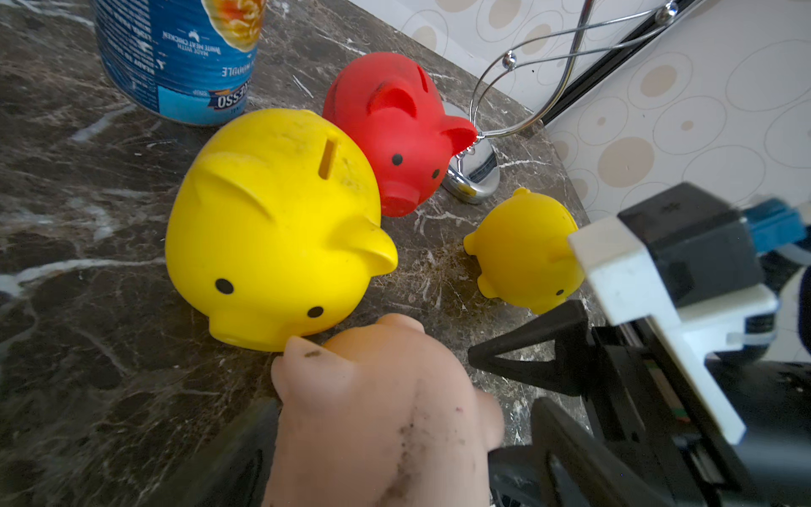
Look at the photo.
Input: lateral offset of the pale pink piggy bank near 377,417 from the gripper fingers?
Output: left by 1.0 centimetres
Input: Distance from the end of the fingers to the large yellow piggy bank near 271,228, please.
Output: 8.0 centimetres
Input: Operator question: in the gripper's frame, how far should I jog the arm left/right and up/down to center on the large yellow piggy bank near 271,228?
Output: left by 5.1 centimetres, up by 4.6 centimetres
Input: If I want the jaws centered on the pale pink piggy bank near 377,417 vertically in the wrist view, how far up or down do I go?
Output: down by 1.5 centimetres
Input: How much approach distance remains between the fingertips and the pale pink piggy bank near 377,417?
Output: 0.9 centimetres
